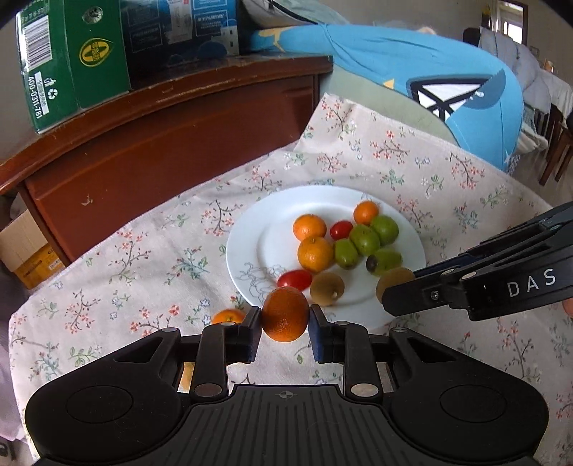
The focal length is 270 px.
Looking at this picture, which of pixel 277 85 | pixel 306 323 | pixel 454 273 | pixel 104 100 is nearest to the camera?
pixel 454 273

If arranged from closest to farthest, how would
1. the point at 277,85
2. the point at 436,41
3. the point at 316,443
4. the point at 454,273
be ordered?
1. the point at 316,443
2. the point at 454,273
3. the point at 436,41
4. the point at 277,85

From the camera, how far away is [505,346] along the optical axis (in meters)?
0.182

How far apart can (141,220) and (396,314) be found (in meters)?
0.306

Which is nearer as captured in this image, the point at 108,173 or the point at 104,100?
the point at 104,100

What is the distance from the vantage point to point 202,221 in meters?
0.308

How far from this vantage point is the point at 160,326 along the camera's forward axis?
0.217 metres

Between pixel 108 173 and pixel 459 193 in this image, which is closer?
pixel 108 173

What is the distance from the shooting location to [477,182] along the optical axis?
0.277 meters

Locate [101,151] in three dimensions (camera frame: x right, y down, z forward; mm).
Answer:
(-203, -105, 226)

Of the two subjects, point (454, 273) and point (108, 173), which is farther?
point (108, 173)

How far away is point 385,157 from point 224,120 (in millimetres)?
238

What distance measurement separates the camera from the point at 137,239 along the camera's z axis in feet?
0.943

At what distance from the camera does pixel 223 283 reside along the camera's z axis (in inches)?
10.00

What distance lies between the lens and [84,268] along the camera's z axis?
0.842 ft

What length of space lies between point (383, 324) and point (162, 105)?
1.000 ft

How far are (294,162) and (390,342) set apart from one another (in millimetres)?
345

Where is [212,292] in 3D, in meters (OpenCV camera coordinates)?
(-0.072, 0.043, 0.246)

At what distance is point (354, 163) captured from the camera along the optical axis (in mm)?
399

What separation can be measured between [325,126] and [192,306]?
0.327m

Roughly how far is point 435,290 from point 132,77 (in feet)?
1.944

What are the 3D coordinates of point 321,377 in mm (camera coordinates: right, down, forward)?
(26, 100, 188)

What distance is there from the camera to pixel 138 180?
0.281 meters
